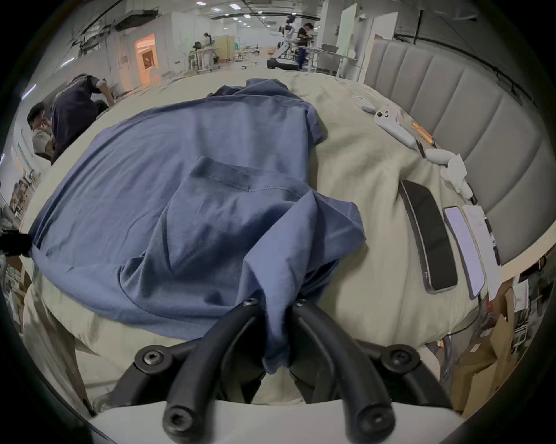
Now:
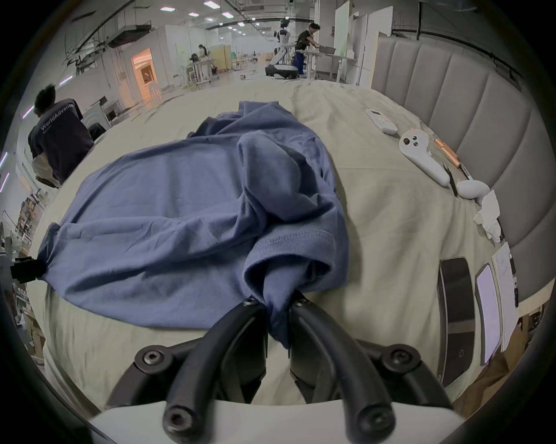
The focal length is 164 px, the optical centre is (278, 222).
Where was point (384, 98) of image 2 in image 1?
[371, 91]
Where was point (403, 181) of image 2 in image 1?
[372, 136]
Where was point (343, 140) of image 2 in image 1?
[326, 109]
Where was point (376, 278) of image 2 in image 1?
[346, 174]
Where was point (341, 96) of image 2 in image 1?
[333, 85]
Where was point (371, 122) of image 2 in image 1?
[353, 102]
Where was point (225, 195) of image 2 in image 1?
[238, 126]
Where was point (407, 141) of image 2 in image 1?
[380, 114]
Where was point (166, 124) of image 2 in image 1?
[181, 93]
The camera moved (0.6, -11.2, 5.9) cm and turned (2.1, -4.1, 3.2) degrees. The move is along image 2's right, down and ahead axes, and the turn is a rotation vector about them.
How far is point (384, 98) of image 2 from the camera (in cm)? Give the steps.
In image 1: (371, 91)
Lens distortion: too large to triangulate
Depth: about 48.0 cm
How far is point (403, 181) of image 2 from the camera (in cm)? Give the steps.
In image 1: (372, 136)
Lens distortion: too large to triangulate
Depth: about 19.9 cm
